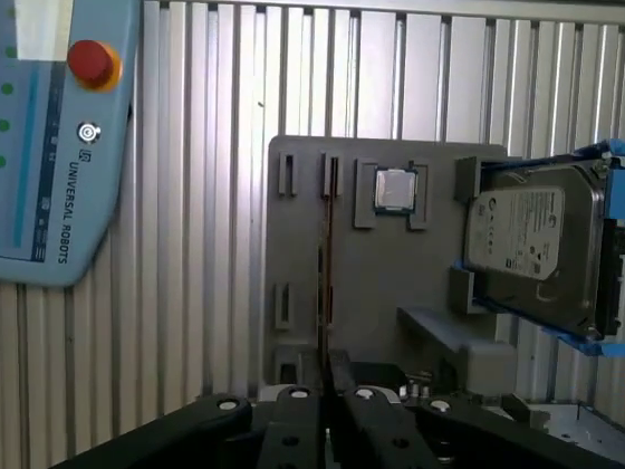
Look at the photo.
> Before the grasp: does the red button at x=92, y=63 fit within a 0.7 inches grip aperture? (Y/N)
N.
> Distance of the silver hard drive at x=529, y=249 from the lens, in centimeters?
29.1 centimeters.
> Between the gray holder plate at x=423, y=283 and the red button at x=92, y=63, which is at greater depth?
The gray holder plate.
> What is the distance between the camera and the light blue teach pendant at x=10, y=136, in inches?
13.2 inches.
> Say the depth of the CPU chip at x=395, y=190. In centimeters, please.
36.5 centimeters.
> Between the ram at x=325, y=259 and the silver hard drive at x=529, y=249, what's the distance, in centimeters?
15.5 centimeters.
